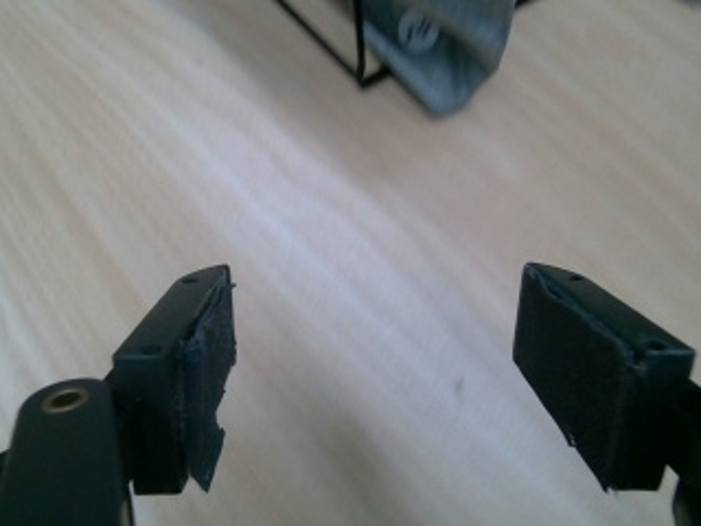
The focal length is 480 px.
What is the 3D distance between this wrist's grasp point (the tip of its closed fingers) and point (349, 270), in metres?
0.058

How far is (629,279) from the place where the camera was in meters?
0.191

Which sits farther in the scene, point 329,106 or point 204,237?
point 329,106

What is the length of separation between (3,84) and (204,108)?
77 mm

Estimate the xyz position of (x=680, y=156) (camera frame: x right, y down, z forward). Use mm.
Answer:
(155, -50, 227)

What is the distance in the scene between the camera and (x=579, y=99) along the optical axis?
0.760 feet

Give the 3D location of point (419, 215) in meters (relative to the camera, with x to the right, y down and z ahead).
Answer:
(0.027, -0.018, 0.186)

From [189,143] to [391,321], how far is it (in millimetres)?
102

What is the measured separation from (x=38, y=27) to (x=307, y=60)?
113 millimetres

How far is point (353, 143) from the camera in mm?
196

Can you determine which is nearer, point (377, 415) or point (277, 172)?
point (377, 415)

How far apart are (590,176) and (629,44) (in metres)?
0.101

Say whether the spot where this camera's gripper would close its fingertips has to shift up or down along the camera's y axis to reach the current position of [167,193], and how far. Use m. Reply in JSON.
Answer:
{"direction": "up", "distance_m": 0.032}

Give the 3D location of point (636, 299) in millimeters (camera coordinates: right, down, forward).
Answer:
(111, 14, 189)

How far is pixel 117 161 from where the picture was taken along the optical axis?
0.568 ft

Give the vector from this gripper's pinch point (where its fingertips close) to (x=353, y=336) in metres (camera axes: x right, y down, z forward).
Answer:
(-0.004, 0.018, 0.048)

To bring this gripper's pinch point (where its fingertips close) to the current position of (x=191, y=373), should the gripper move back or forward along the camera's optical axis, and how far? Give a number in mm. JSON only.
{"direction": "back", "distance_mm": 40}

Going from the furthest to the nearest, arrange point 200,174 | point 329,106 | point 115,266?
point 329,106 > point 200,174 > point 115,266

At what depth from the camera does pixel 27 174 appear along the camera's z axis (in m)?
0.165

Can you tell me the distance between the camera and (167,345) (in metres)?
0.068

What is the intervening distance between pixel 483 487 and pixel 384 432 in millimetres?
34

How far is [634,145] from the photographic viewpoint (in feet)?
0.737

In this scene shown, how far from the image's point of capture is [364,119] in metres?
0.202

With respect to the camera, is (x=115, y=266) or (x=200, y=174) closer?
(x=115, y=266)

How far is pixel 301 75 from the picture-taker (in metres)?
0.207

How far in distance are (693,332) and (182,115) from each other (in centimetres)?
21.6

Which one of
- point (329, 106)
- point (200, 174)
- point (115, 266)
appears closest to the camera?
point (115, 266)
